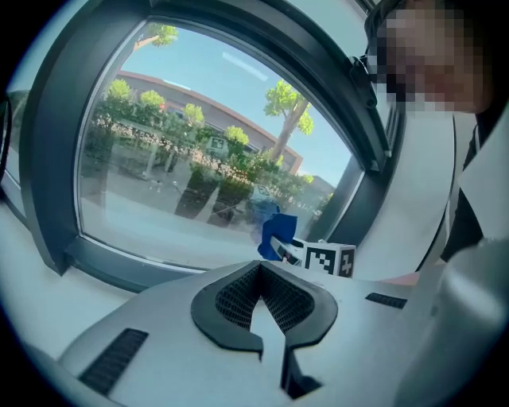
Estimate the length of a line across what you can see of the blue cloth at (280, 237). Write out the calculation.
True size ≈ 8.0 cm
Endpoints: (262, 232), (291, 241)
Size in the image = √((291 − 262)² + (241 − 232)²) = 30 px
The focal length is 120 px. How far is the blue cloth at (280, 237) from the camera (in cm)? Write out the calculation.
Distance = focal length × true size / size in the image = 120 × 8.0 / 30 = 32.0 cm
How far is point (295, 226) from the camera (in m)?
0.28
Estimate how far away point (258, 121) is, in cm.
25.7
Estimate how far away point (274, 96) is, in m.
0.23
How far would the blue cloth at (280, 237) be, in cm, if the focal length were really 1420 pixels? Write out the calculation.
Distance = focal length × true size / size in the image = 1420 × 8.0 / 30 = 378.7 cm
